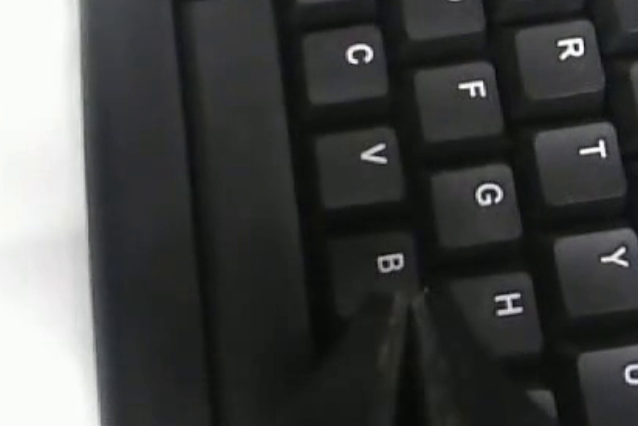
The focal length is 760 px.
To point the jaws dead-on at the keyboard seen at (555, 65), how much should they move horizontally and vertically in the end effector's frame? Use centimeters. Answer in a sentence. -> It's 2.7 cm to the right and 4.4 cm up.
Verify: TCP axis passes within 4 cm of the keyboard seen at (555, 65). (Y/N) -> N
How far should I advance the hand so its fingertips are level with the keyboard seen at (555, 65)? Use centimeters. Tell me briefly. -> Looks like 3.3 cm.
